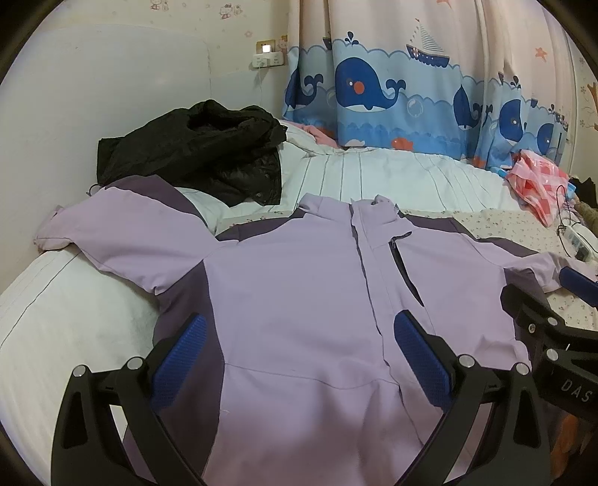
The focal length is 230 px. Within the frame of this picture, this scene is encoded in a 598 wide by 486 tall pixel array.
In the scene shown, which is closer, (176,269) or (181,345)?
(181,345)

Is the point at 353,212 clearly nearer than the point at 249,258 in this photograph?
No

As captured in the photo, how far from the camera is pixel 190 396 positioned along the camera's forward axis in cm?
16.0

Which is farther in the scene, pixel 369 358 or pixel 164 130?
pixel 164 130

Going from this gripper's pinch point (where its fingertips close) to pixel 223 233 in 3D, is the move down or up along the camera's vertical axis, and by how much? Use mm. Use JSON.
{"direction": "up", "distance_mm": 67}

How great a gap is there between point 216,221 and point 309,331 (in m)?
0.315

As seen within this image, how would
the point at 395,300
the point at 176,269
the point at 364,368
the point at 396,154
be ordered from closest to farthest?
the point at 364,368 < the point at 176,269 < the point at 395,300 < the point at 396,154

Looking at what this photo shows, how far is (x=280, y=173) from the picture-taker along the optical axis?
2.010ft

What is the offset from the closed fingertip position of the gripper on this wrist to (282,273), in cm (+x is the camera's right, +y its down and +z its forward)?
(-2.1, -0.6, 15.7)

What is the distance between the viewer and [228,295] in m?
0.233

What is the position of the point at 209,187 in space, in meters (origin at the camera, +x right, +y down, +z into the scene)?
(-0.217, -0.152, 0.512)

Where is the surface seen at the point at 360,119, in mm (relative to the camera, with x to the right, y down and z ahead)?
(236, -513, 773)

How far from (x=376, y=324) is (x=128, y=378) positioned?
0.783 feet

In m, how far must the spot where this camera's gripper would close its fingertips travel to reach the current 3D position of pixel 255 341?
0.106

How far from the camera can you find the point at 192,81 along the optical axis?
804 mm

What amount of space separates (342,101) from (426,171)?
40.6 cm

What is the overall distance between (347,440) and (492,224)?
1.996 feet

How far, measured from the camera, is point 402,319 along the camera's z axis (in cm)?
10.1

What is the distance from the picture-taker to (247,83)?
85.8 cm

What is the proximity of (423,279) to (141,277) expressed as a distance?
35.7 centimetres

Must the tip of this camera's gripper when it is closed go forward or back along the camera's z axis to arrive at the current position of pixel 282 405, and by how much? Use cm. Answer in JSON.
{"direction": "forward", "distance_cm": 3.6}

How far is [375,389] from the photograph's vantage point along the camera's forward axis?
0.175 meters

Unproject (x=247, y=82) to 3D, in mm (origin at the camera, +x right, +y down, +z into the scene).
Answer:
(-248, -791, 852)

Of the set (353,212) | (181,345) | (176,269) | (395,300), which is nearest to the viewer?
(181,345)

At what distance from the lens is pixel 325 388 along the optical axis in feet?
0.587

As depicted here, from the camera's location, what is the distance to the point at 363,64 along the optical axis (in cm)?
64.6

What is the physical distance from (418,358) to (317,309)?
6.86 inches
